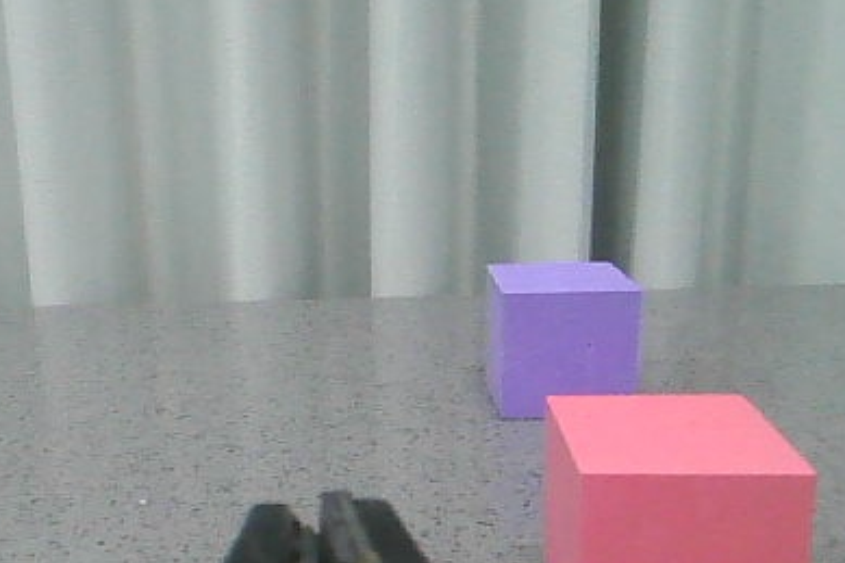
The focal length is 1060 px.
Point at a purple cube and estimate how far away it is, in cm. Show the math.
Position in the image: (561, 318)
Endpoints: (489, 340), (637, 340)
Apparent span = 637 - 489 = 148 px
True span: about 6.5 cm
Depth = focal length * true span / apparent span = 1060 * 6.5 / 148 = 46.6 cm
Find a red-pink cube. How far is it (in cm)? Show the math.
Position in the image: (676, 496)
Endpoints: (545, 533), (810, 537)
Apparent span = sqrt((810 - 545)^2 + (537 - 533)^2) = 265 px
True span: about 7.5 cm
Depth = focal length * true span / apparent span = 1060 * 7.5 / 265 = 30.0 cm
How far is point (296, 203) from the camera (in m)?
0.719
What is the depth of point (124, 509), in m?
0.409
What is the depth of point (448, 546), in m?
0.370
